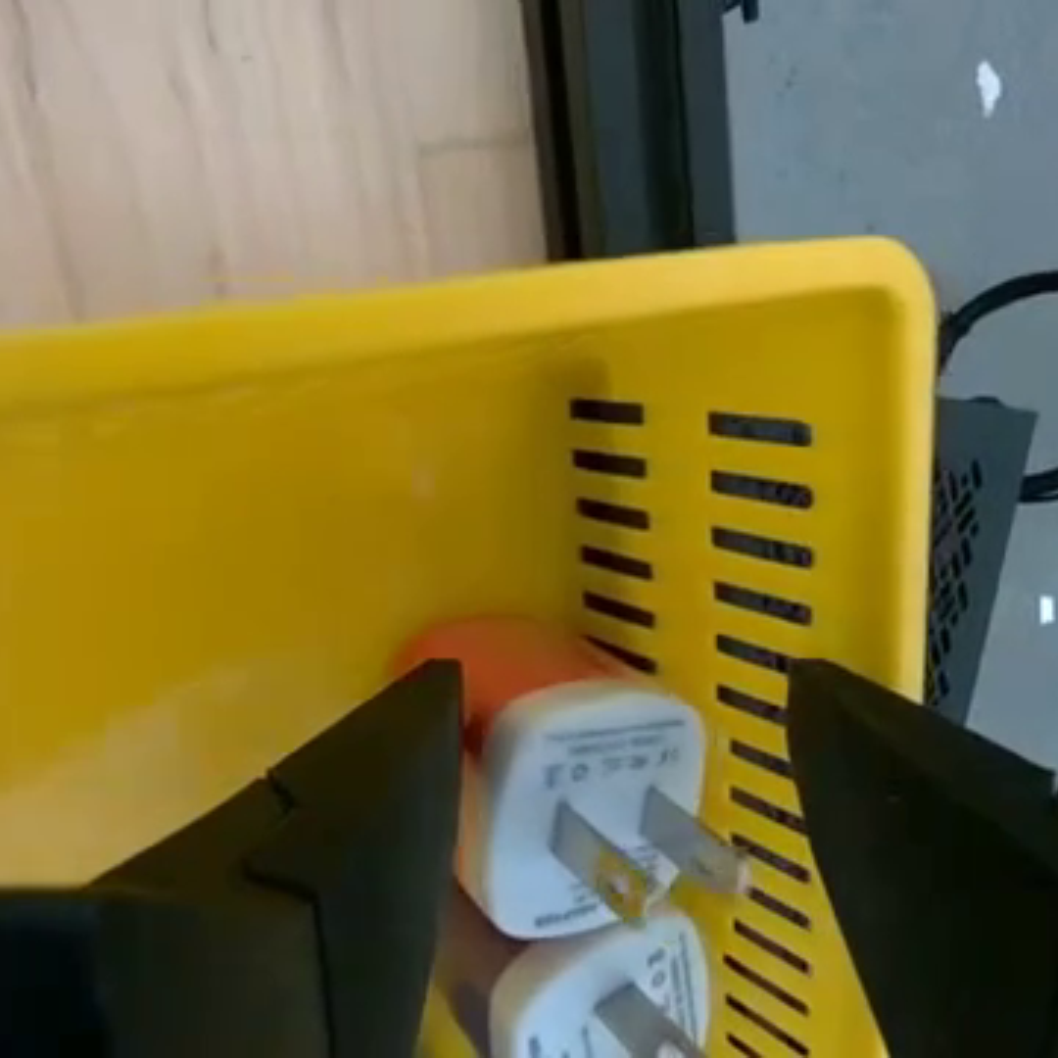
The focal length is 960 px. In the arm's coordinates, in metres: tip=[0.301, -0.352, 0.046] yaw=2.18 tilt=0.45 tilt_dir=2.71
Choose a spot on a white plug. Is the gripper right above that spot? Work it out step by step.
White plug: pixel (574, 794)
Going straight down, the gripper lands at: (605, 684)
Offset right in the picture: about -0.005 m
Offset up in the picture: about -0.012 m
Picture right, in the arm's axes = (cos(yaw), sin(yaw)) = (cos(2.18), sin(2.18)) = (-0.572, 0.820)
Picture up, in the arm's axes = (-sin(yaw), cos(yaw)) = (-0.820, -0.572)
Move = offset right * picture right + offset up * picture up = -0.005 * (-0.572, 0.820) + (-0.012) * (-0.820, -0.572) = (0.013, 0.003) m
New position = tip + move = (0.301, -0.352) + (0.013, 0.003) = (0.314, -0.349) m
Length of the move = sqrt(0.013^2 + 0.003^2) = 0.013 m
Lined up (within 0.02 m)? 0.013 < 0.02, so yes
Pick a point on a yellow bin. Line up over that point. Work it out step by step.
Yellow bin: pixel (177, 559)
Going straight down, the gripper lands at: (605, 684)
Offset right in the picture: about -0.046 m
Offset up in the picture: about 0.013 m
Picture right, in the arm's axes = (cos(yaw), sin(yaw)) = (cos(2.18), sin(2.18)) = (-0.572, 0.820)
Picture up, in the arm's axes = (-sin(yaw), cos(yaw)) = (-0.820, -0.572)
Move = offset right * picture right + offset up * picture up = -0.046 * (-0.572, 0.820) + 0.013 * (-0.820, -0.572) = (0.016, -0.045) m
New position = tip + move = (0.301, -0.352) + (0.016, -0.045) = (0.317, -0.397) m
Length of the move = sqrt(0.016^2 + (-0.045)^2) = 0.048 m
Lined up already (within 0.02 m)? 0.048 >= 0.02, so no
